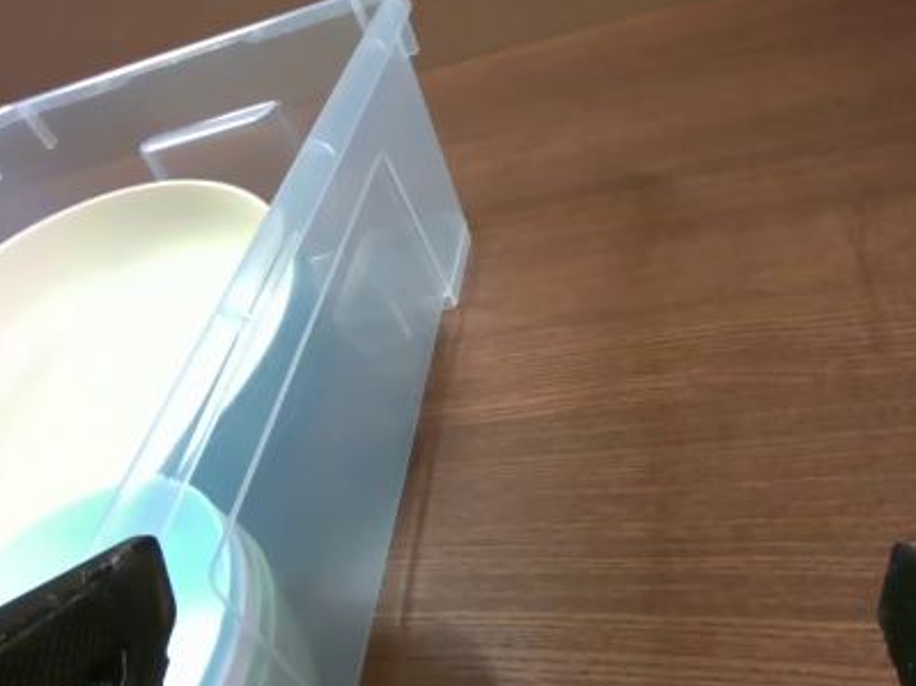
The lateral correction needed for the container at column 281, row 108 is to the left.
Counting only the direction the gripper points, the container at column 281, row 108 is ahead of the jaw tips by 13 inches.
